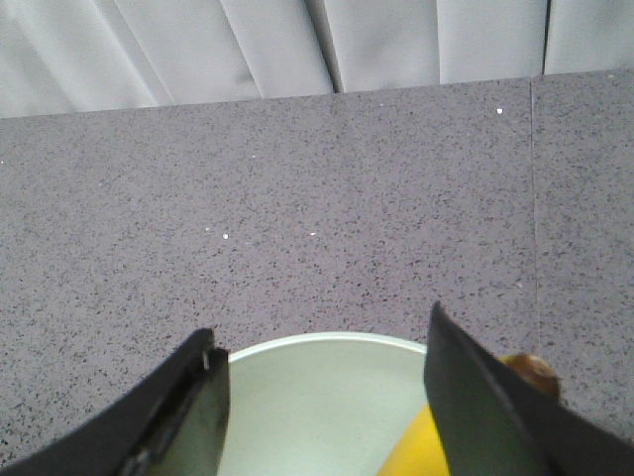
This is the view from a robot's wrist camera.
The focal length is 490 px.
deeper of point 150,169 and point 600,68:
point 150,169
measured depth of point 28,350 (centimeters):
36
depth to point 527,395 (centimeters):
8
point 458,234 camera depth (centimeters):
34
